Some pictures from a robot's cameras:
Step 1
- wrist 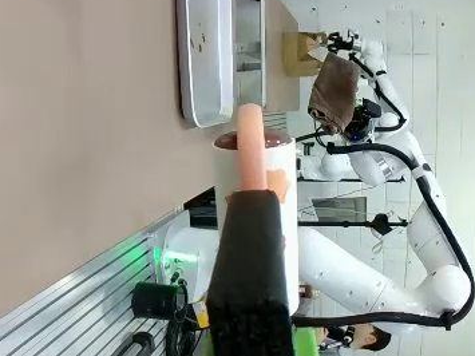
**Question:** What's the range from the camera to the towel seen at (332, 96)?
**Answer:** Roughly 990 millimetres from the viewpoint.

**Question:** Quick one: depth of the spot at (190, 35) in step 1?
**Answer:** Its depth is about 919 millimetres.

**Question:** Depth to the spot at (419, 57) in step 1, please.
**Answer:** About 3611 millimetres from the camera.

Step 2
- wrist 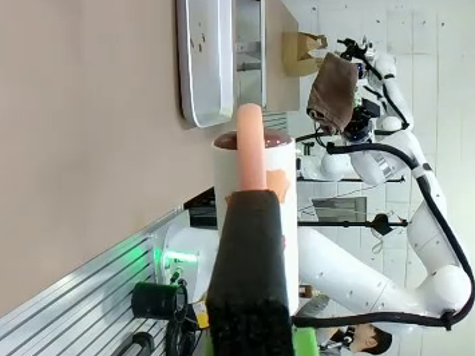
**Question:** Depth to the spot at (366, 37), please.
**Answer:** Estimated at 3709 millimetres.

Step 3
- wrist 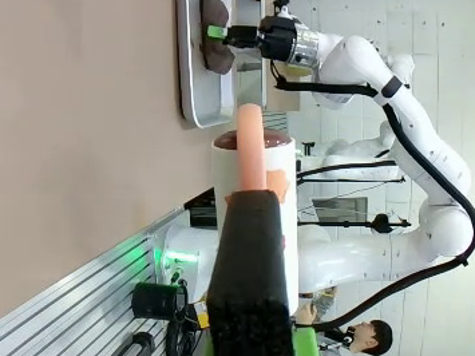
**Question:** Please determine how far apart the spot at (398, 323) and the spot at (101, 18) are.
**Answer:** 4126 millimetres

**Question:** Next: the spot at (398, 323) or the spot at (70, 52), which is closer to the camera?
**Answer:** I'd say the spot at (70, 52).

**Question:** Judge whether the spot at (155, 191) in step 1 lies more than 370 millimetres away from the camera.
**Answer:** yes

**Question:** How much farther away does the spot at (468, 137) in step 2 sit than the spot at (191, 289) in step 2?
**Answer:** The spot at (468, 137) in step 2 is 2456 millimetres farther back.

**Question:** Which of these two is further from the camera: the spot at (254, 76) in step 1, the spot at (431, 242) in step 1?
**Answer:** The more distant is the spot at (254, 76) in step 1.

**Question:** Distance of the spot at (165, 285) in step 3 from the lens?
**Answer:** Depth: 1005 millimetres.

